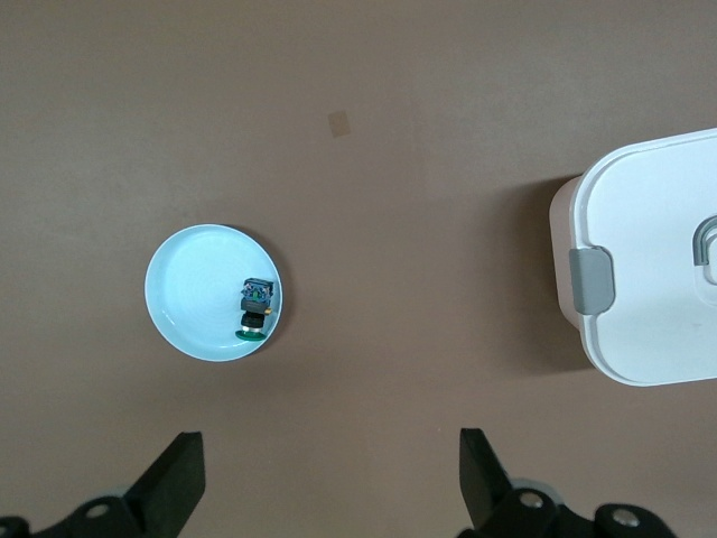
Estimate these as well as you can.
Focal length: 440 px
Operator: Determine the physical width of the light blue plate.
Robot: 18.6 centimetres
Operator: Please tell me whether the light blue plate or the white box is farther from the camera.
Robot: the light blue plate
